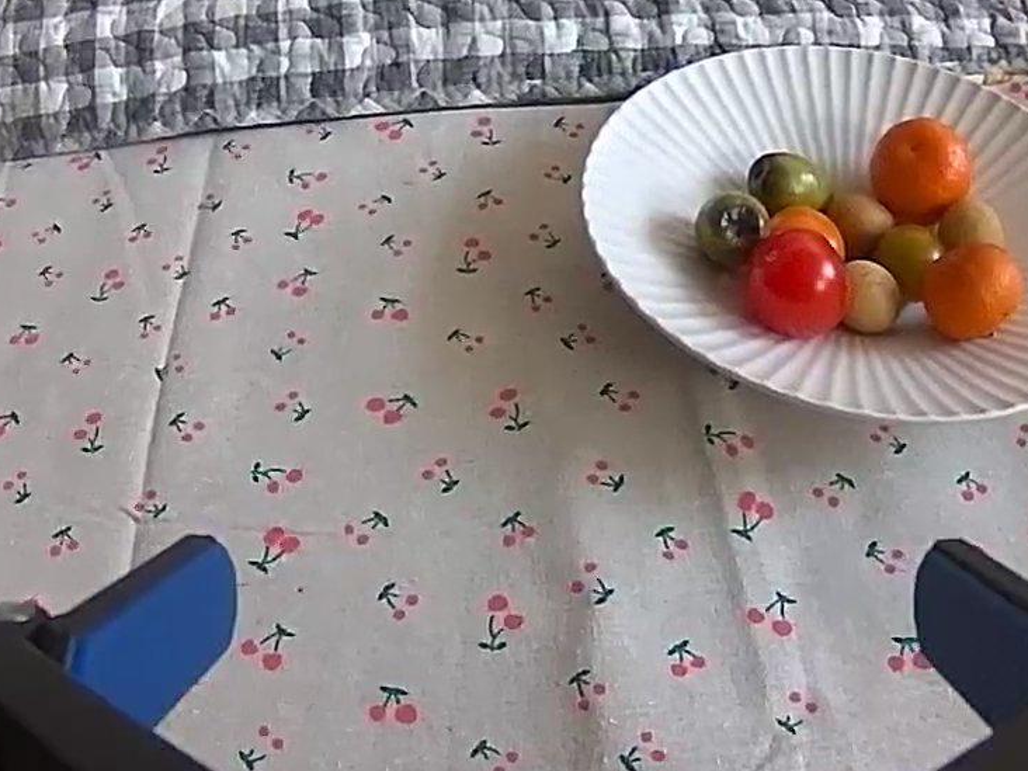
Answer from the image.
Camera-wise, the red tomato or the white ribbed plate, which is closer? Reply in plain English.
Between the red tomato and the white ribbed plate, the one closer to the camera is the red tomato.
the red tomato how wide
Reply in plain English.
The estimated width of the red tomato is 35 millimetres.
